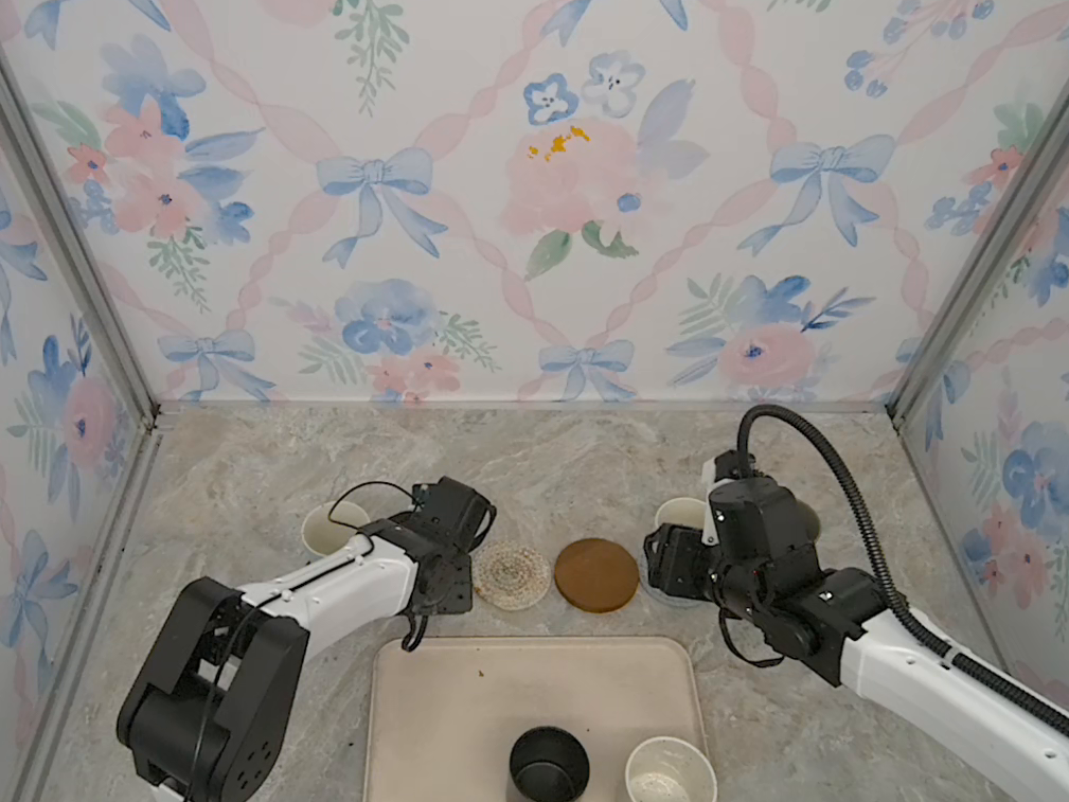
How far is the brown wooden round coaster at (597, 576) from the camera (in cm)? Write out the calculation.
True span ≈ 10.0 cm
Edges: (570, 549), (624, 604)
Apparent span = √((624 - 570)² + (604 - 549)²) = 77 px
Focal length ≈ 790 px
Distance from the camera = focal length · true span / apparent span = 790 · 10.0 / 77 = 102.6 cm
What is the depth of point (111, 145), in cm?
93.9
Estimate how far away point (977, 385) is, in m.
1.096
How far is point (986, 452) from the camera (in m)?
1.072
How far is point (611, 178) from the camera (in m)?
0.983
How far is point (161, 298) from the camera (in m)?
1.105
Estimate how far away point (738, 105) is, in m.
0.915
